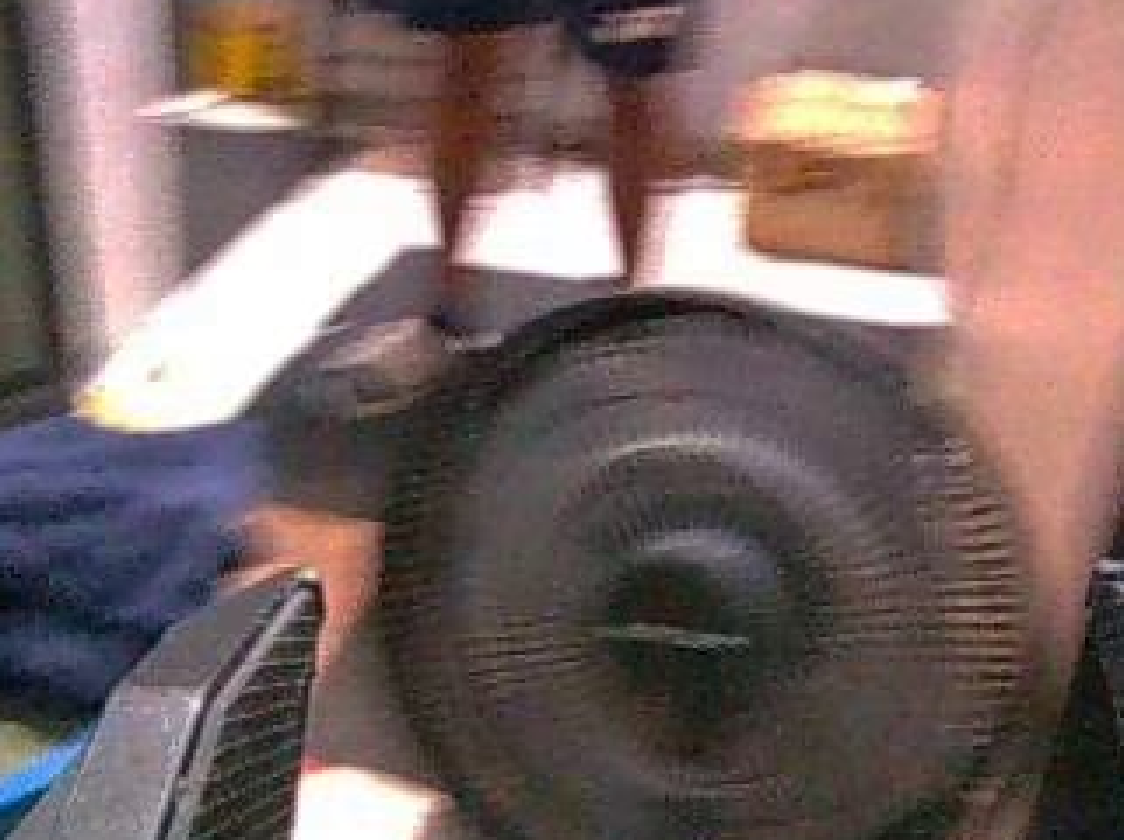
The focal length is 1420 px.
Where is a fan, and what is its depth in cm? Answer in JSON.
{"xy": [712, 645], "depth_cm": 70.6}
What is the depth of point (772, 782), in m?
0.724
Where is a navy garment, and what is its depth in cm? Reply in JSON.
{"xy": [29, 558], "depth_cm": 61.6}
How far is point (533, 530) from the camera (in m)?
0.732
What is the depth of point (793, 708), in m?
0.711
